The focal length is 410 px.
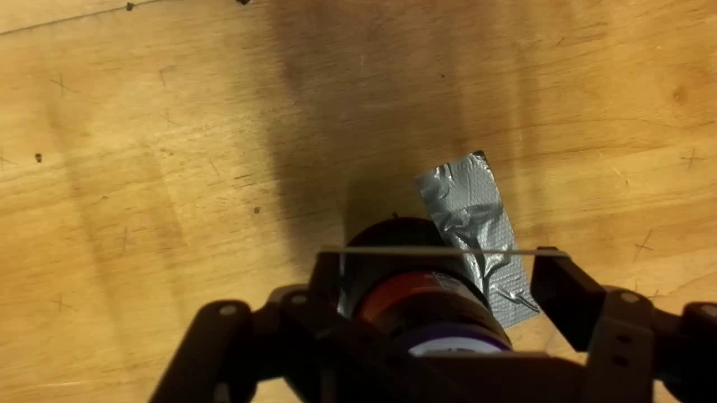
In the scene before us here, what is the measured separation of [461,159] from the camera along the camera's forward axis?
10.58 inches

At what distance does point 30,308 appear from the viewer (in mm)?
281

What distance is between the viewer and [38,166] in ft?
0.864

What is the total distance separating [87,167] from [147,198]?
0.042 metres

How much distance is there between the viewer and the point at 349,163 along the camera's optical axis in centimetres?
26.8

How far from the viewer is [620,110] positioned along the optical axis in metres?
0.264

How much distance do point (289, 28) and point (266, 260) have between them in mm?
149

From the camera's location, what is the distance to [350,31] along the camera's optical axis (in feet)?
0.822

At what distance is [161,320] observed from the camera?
0.285 m

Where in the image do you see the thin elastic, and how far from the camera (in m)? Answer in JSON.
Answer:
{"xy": [392, 251], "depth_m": 0.234}

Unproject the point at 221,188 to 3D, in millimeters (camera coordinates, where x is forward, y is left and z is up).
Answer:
(269, 90, 10)

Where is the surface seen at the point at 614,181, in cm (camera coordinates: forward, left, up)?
(27.4, -16.9, 1.5)

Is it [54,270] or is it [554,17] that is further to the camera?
[54,270]

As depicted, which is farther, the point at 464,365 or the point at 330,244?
the point at 330,244

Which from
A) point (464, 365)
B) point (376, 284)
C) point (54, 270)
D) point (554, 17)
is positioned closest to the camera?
point (464, 365)

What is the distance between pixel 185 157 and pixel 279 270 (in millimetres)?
97

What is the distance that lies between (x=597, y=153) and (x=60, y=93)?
1.128ft

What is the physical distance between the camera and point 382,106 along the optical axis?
26.1 centimetres
